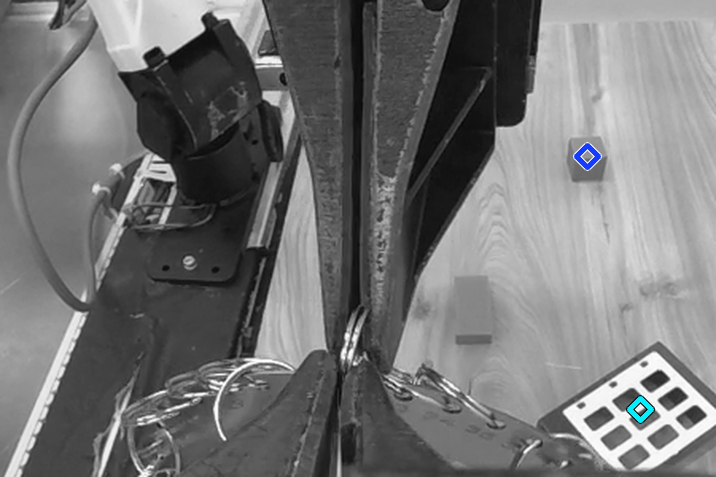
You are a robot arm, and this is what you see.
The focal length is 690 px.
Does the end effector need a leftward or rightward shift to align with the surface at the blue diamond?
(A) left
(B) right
B
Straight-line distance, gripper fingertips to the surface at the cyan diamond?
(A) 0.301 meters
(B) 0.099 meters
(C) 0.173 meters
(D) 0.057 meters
A
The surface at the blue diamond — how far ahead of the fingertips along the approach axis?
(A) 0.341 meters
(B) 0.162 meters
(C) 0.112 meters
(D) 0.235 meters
A
